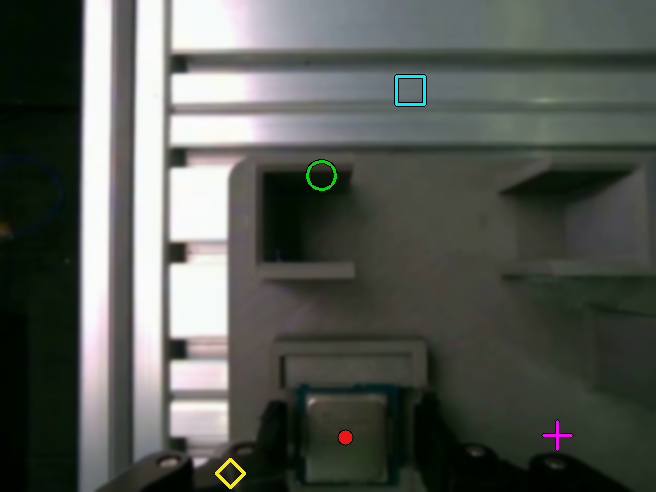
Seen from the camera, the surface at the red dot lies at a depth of 6in.
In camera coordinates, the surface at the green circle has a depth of 5in.
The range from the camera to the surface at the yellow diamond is 4in.
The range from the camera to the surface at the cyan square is 7in.
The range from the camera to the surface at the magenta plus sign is 6in.
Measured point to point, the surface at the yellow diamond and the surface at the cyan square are 6in apart.
